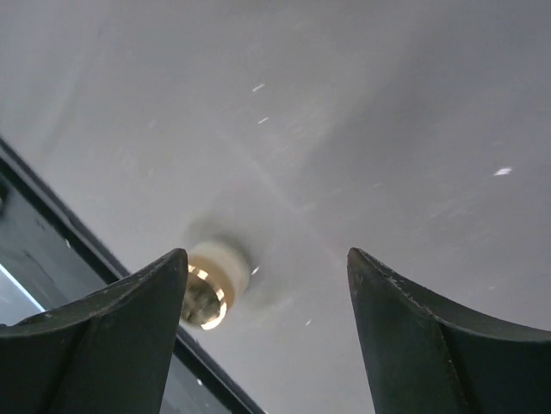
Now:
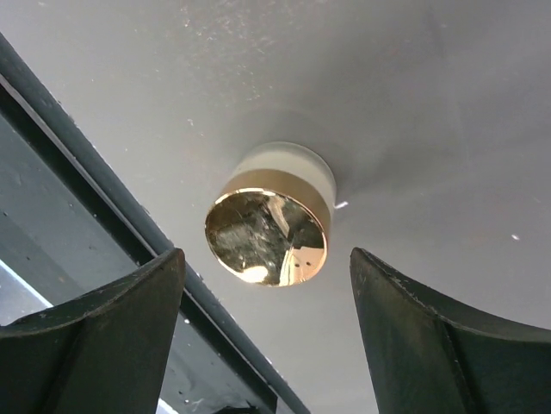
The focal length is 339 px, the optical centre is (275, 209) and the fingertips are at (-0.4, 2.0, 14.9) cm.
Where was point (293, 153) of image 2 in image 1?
[222, 249]
